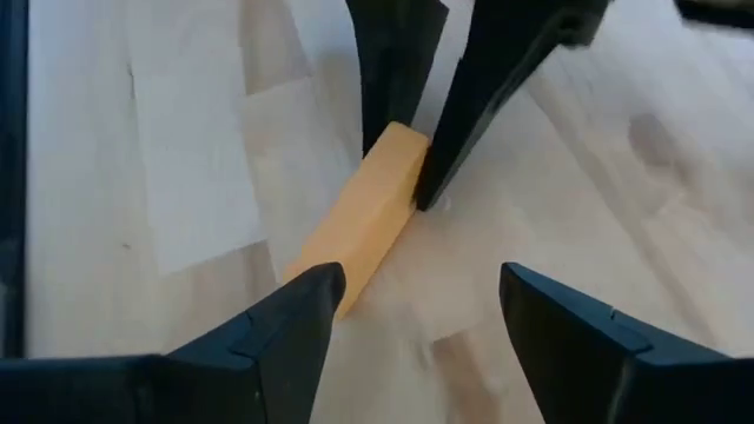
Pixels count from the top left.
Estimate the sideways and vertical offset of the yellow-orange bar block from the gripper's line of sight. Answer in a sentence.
Depth aside, aligning with the yellow-orange bar block needs a move of 0.019 meters left and 0.009 meters up.
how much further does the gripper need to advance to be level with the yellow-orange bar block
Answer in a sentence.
The fingertips would come level with the yellow-orange bar block after a forward move of 0.009 meters.
